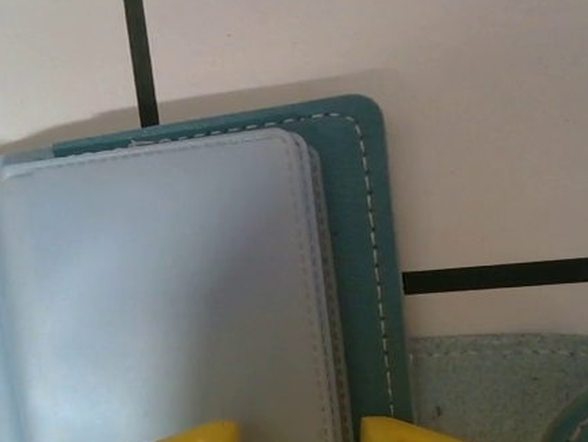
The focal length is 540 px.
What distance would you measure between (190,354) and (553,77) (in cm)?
7.5

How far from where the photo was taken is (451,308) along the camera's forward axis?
91 millimetres

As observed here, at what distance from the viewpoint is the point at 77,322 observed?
0.096 meters

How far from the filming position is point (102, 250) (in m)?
0.094

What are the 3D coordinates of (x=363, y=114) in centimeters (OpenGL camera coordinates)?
(1.1, 1.7, -8.7)

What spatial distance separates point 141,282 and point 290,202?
30mm

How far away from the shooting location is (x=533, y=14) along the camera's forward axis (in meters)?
0.085

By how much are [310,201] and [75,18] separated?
0.060m

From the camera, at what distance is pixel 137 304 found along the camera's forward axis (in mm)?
93

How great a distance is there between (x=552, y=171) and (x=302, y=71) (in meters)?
0.044

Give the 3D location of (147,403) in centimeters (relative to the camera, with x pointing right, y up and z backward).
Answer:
(-2.6, -3.3, -9.4)

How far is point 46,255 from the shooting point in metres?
0.096

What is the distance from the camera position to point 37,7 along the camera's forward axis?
0.105 metres

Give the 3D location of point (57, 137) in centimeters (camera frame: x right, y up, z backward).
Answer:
(-4.7, 1.7, -10.6)

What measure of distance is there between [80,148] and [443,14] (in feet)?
0.223

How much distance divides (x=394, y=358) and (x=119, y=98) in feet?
0.228

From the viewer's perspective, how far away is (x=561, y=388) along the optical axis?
0.087 meters

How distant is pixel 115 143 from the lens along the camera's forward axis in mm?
98

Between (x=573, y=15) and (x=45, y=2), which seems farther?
(x=45, y=2)
